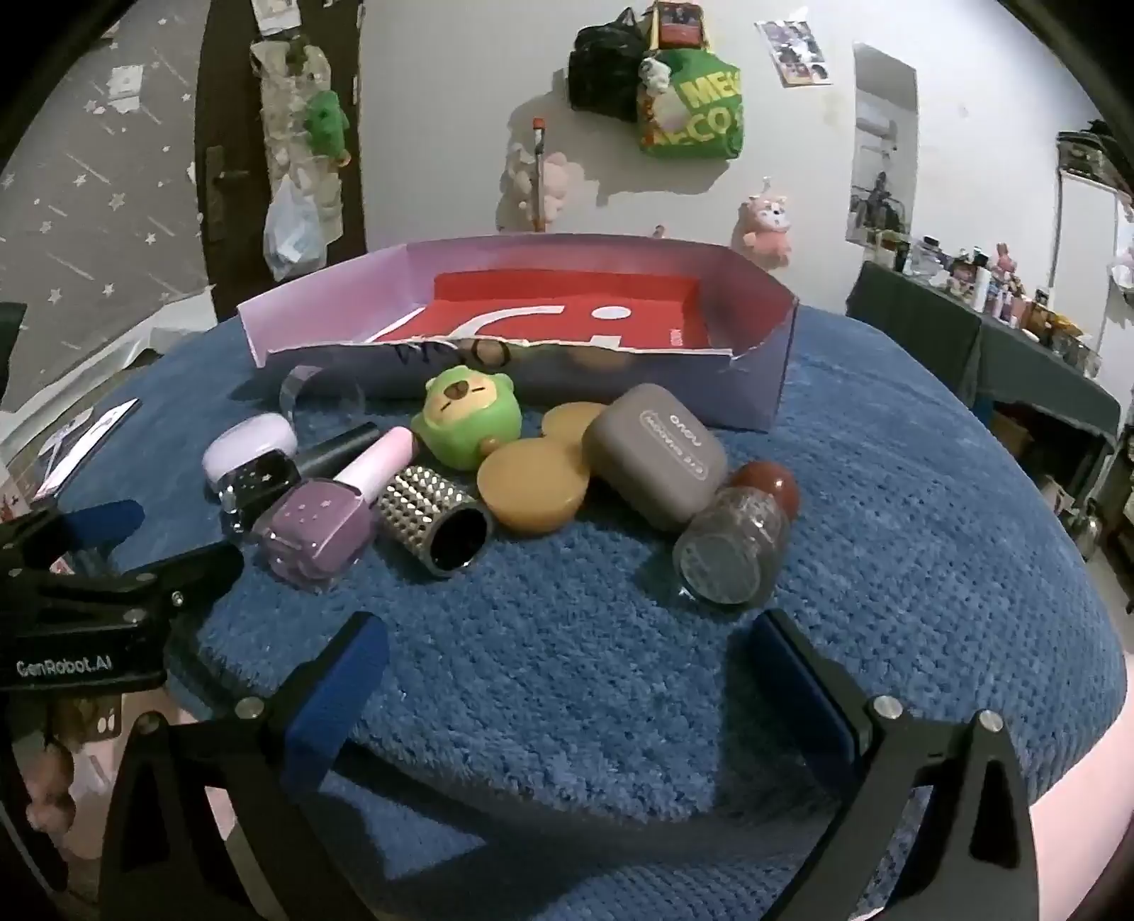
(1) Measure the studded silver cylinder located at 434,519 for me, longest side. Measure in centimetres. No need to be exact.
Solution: Around 4 cm.
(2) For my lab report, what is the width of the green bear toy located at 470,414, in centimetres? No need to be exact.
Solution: Around 4 cm.
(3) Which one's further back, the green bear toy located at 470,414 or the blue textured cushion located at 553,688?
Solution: The green bear toy.
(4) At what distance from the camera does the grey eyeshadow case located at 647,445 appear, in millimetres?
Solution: Around 138 mm.
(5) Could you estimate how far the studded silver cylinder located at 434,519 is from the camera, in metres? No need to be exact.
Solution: Around 0.12 m.
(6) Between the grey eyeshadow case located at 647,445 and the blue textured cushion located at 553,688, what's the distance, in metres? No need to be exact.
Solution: Around 0.08 m.
